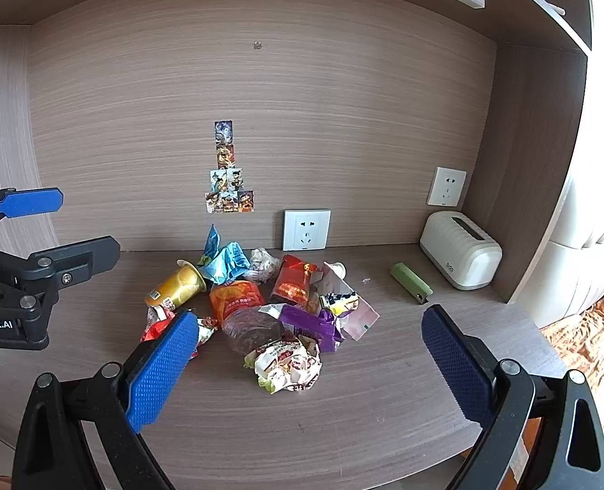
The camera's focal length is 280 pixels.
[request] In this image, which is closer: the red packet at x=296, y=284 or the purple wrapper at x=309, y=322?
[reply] the purple wrapper
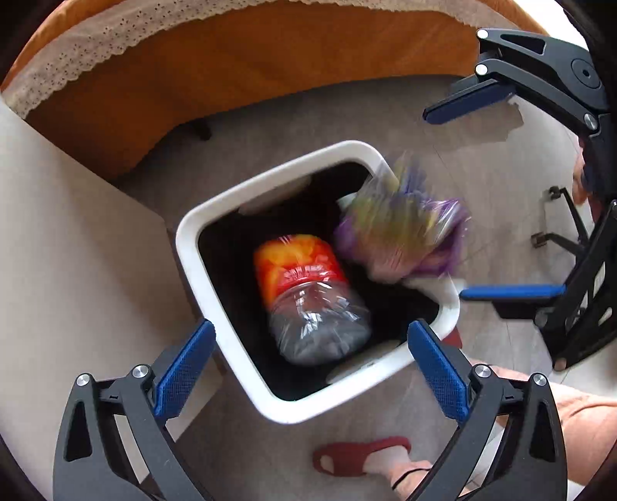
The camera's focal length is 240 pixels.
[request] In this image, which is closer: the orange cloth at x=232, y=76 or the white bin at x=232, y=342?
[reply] the white bin
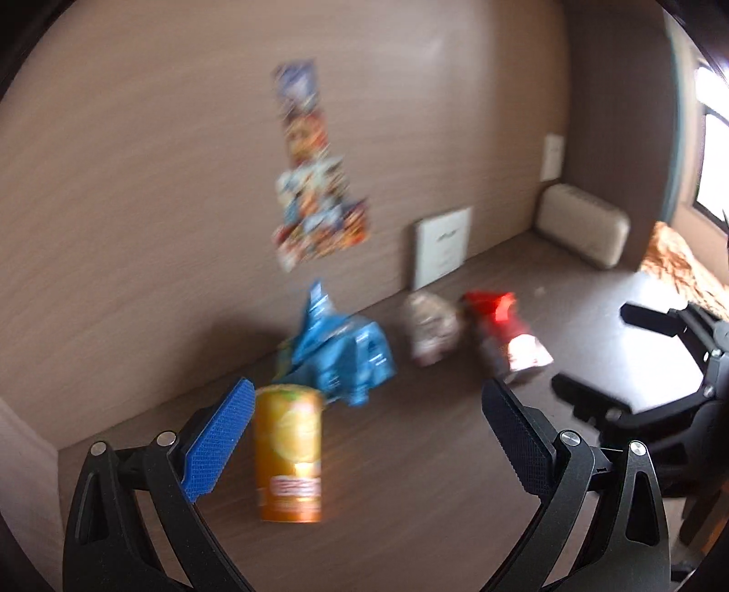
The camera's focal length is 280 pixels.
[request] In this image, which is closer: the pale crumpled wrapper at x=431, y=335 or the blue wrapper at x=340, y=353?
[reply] the blue wrapper
